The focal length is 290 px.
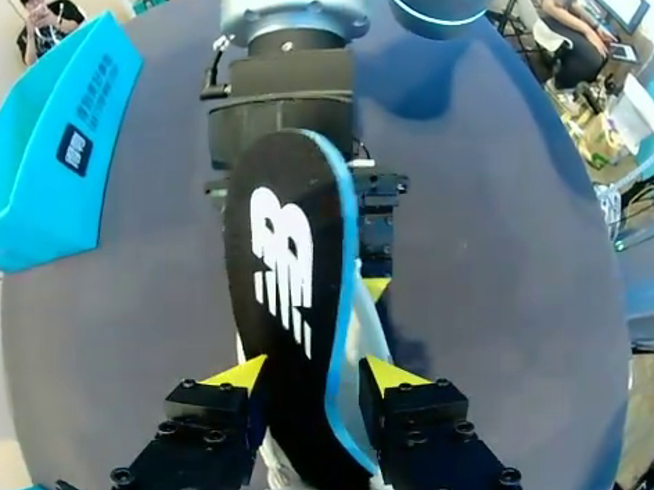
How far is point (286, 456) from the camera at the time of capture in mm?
120

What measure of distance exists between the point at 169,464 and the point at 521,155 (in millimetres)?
390

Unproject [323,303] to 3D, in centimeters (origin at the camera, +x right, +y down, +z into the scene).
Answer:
(-0.1, 1.8, 9.1)

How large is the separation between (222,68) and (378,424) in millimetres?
440

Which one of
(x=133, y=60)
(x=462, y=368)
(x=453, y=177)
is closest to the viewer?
(x=462, y=368)

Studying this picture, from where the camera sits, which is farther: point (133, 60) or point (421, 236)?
point (133, 60)

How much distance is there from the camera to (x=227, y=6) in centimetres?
11.9

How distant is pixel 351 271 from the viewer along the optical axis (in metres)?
0.085

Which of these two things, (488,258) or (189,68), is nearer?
(488,258)

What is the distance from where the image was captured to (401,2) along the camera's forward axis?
18.4 cm

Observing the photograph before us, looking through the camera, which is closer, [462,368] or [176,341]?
[462,368]

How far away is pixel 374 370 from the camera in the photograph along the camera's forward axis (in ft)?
0.341

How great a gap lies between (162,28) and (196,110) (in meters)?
0.342

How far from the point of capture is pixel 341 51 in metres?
0.130

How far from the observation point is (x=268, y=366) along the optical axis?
0.377ft

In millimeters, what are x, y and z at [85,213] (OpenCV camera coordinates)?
(-289, -38, 262)

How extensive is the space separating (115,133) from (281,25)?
34.8cm

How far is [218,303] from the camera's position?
25.5cm

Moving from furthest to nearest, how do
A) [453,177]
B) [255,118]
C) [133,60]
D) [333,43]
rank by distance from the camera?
[133,60] → [453,177] → [333,43] → [255,118]

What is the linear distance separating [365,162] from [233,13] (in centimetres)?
11.9

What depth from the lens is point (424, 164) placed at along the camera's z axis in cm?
28.2

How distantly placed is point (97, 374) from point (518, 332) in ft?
1.488

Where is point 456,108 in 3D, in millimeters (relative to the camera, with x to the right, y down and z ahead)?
(157, -164, 302)
